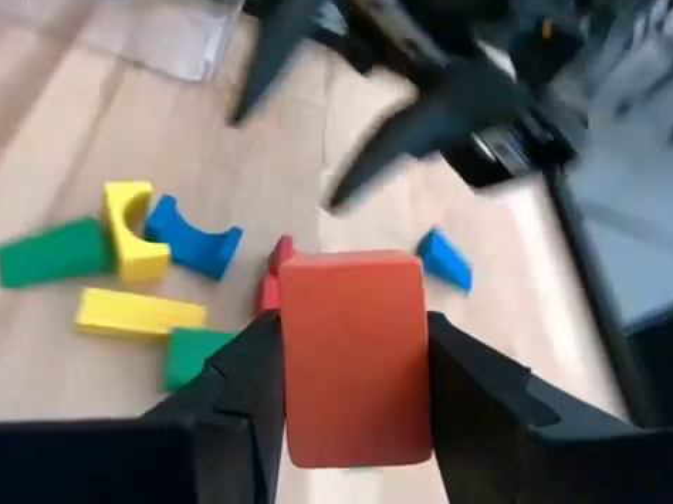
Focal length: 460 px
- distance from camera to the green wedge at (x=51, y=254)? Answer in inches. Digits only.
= 10.9
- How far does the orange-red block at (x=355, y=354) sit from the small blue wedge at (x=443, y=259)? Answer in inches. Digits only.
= 12.8
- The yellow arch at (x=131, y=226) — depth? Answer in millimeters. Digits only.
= 300
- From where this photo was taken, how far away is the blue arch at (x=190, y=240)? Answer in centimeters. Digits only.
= 32.1
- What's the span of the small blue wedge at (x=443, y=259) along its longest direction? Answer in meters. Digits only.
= 0.065
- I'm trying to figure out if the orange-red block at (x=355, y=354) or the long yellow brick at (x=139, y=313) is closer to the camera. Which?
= orange-red block
